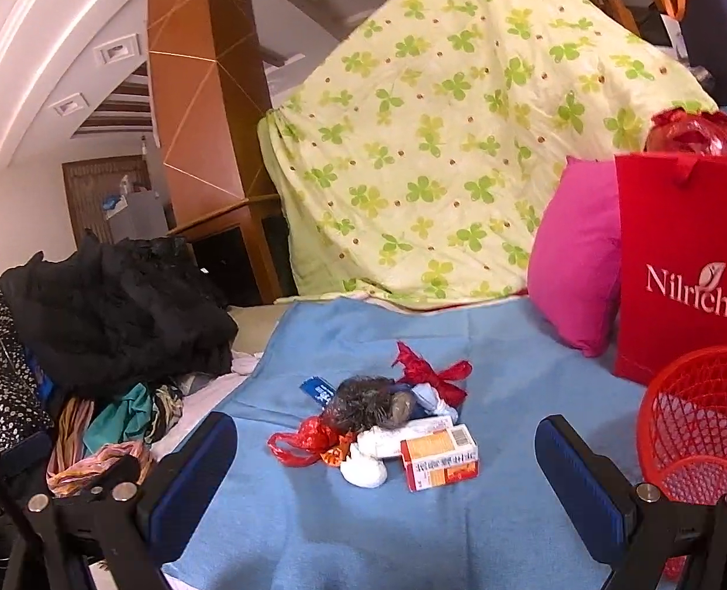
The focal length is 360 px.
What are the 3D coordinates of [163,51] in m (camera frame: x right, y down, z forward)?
(-0.865, -1.040, 1.090)

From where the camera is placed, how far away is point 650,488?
56 millimetres

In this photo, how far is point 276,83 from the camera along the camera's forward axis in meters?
3.97

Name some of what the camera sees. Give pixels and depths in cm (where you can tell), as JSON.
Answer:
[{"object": "white crumpled tissue", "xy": [365, 469], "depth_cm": 38.9}, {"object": "pink cushion", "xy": [576, 254], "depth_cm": 55.0}, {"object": "red bow-like wrapper", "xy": [425, 371], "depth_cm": 49.3}, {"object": "blue box", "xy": [318, 390], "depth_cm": 58.8}, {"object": "red paper bag", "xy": [722, 270]}, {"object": "orange-and-white carton", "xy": [440, 455], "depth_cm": 34.9}]

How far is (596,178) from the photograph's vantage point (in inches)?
21.70

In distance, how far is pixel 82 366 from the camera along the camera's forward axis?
23.49 inches

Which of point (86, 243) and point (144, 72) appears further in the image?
point (144, 72)

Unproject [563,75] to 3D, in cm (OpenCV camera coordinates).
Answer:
(47.3, -54.2, 65.0)

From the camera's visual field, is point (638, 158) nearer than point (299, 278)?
Yes

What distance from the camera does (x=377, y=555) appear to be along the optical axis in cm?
29.5

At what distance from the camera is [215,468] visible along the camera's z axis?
0.294 ft

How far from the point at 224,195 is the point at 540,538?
4.315 feet

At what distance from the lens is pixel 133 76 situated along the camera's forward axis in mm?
2613

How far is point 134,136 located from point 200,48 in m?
4.30

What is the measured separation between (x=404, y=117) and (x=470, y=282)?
0.61 m

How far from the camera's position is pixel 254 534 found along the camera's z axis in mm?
358

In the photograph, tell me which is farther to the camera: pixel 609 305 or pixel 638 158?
pixel 609 305

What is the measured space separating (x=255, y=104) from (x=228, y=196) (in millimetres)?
439
